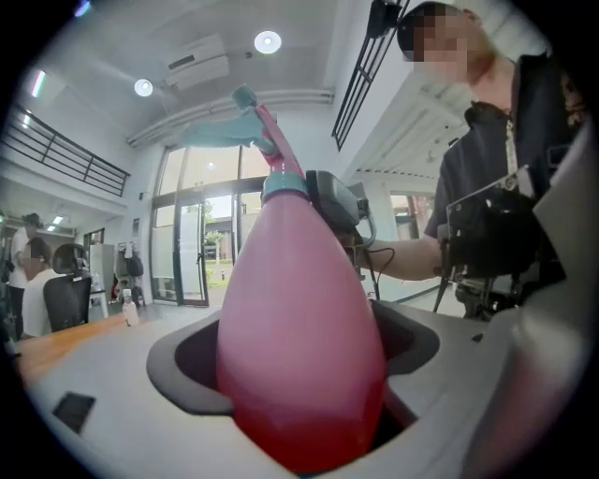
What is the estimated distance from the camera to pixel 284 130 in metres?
2.551

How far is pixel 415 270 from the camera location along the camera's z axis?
0.237 m

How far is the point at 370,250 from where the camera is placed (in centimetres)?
23.8

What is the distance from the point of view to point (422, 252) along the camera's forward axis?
0.771 ft

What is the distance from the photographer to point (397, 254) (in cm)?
24.2

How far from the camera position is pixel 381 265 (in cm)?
24.3

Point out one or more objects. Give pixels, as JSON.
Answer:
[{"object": "teal collar", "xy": [284, 188]}]

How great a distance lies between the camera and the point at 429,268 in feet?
0.757
